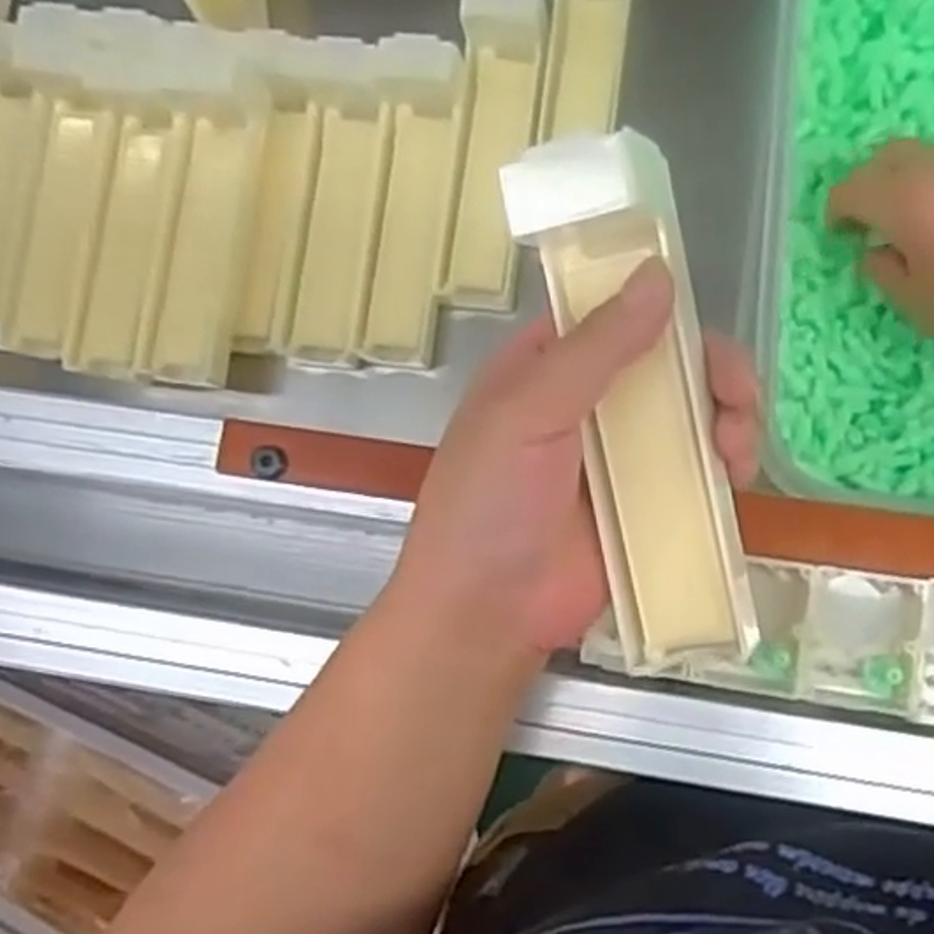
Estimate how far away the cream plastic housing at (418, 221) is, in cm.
50.8
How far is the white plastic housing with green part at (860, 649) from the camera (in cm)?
35.7
